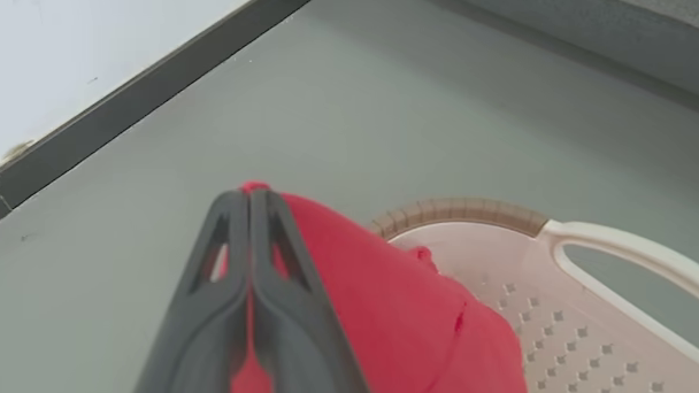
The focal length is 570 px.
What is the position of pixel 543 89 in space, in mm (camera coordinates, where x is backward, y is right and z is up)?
(-529, 173, 98)

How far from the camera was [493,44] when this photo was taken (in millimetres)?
563

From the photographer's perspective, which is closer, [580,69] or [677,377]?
[677,377]

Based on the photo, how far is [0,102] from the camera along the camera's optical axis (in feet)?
1.251

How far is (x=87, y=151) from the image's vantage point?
47.0 centimetres

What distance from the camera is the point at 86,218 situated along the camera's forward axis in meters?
0.439

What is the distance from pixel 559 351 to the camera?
0.308 metres

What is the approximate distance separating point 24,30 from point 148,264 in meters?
0.199

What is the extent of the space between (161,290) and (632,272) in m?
0.332

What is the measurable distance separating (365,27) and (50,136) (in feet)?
1.082

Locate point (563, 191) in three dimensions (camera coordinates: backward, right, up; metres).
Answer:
(-0.465, 0.164, 0.005)

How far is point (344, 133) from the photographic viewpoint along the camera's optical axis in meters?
0.494

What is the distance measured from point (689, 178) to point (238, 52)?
405 millimetres

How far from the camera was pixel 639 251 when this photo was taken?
24.4cm

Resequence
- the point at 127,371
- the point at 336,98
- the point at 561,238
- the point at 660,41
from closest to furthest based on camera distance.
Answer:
the point at 561,238
the point at 127,371
the point at 660,41
the point at 336,98

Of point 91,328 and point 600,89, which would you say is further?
point 600,89

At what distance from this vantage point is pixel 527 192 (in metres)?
0.465

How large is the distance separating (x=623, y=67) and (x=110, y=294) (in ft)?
1.604

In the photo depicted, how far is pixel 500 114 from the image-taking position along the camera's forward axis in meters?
0.510

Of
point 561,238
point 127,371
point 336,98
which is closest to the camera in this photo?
point 561,238

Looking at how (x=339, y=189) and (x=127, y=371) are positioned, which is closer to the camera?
(x=127, y=371)

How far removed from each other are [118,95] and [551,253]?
37.0cm

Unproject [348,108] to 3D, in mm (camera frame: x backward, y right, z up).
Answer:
(-511, -1, 79)
